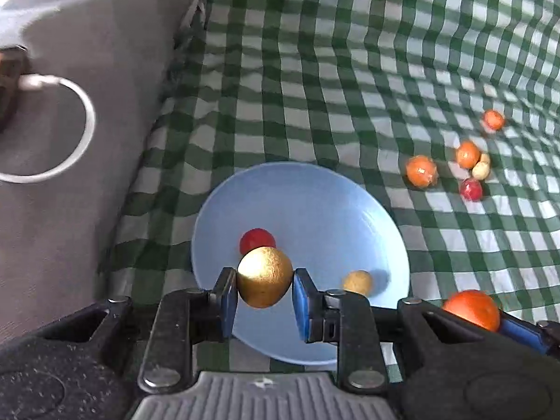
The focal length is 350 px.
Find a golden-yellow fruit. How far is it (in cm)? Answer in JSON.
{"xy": [265, 276], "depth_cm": 12.8}
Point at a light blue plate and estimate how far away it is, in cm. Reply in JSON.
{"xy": [323, 217], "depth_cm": 34.3}
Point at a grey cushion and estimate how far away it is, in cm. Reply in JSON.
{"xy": [66, 35], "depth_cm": 21.7}
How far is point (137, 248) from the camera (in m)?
0.286
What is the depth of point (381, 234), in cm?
33.1
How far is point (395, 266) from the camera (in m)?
0.309
